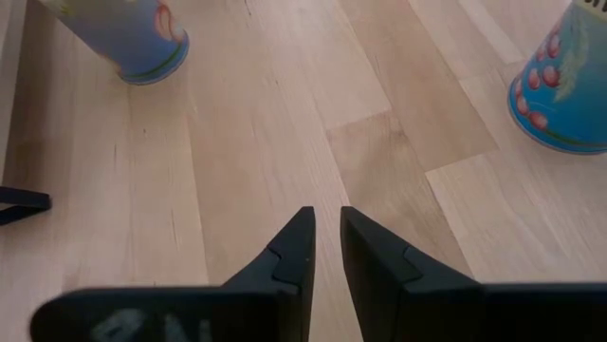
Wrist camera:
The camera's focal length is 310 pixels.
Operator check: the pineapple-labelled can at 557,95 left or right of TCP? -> right
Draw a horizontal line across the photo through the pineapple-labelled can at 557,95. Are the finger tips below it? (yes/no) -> yes
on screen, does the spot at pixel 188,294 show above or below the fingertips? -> below
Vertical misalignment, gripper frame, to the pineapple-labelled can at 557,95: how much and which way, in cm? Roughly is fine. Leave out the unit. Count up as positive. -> 4
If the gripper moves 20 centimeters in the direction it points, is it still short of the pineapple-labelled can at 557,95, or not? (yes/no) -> no
